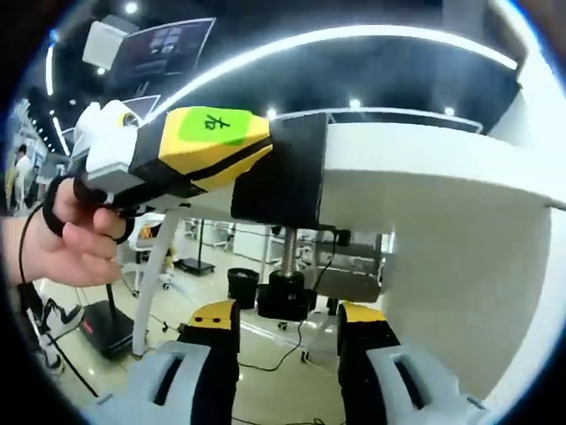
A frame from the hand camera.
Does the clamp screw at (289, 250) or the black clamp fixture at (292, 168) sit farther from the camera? the clamp screw
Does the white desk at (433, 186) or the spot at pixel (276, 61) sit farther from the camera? the spot at pixel (276, 61)
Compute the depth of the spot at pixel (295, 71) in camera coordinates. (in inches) 86.6 inches
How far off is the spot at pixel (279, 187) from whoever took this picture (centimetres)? 8.2 centimetres
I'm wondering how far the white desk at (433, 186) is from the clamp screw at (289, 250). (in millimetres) 82 millimetres
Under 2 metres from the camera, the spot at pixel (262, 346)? yes
